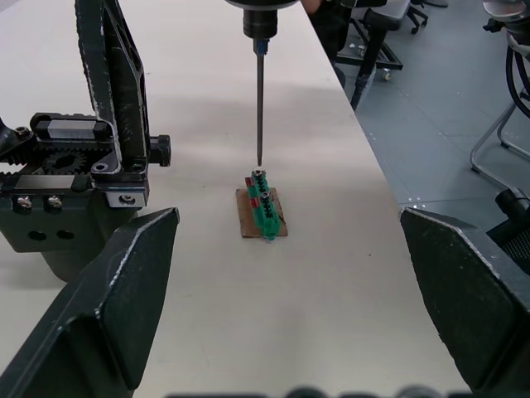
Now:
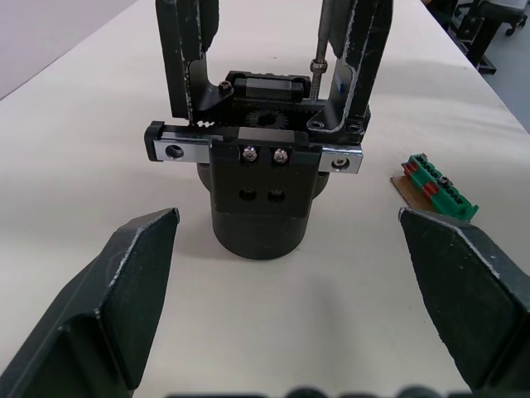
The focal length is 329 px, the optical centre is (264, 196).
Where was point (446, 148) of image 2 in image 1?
[293, 158]
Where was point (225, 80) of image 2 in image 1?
[26, 124]
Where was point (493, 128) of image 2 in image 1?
[338, 137]
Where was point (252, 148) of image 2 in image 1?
[26, 197]
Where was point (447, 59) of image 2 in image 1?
[316, 70]
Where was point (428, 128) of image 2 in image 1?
[281, 139]
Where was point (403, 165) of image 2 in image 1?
[246, 179]
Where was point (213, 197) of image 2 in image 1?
[8, 241]
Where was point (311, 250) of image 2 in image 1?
hidden
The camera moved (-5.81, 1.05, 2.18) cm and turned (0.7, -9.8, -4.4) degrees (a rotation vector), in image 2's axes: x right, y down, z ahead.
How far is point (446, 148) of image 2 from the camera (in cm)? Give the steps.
Same point in image 1: (293, 158)
Lens distortion: small
With the camera's turn undone = (293, 158) rotated by (-0.7, 9.8, 4.4) degrees = (354, 166)
Parallax in x = 354 - 446 = -92 px
Pixels from centre = 354 - 264 = 90 px
Depth = (focal length * move right - pixels from centre * move ahead) / parallax = (329 * (-5.81) - 90 * 2.18) / (-92) = (-1911.49 - 196.2) / (-92) = -2107.69 / (-92) = 22.9 cm
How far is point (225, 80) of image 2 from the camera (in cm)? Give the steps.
Same point in image 1: (26, 124)
Lens distortion: small
With the camera's turn undone = (26, 124) rotated by (-0.7, 9.8, 4.4) degrees = (109, 121)
Parallax in x = 109 - 225 = -116 px
Pixels from centre = 109 - 264 = -155 px
Depth = (focal length * move right - pixels from centre * move ahead) / parallax = (329 * (-5.81) - (-155) * 2.18) / (-116) = (-1911.49 - (-337.9)) / (-116) = -1573.59 / (-116) = 13.6 cm
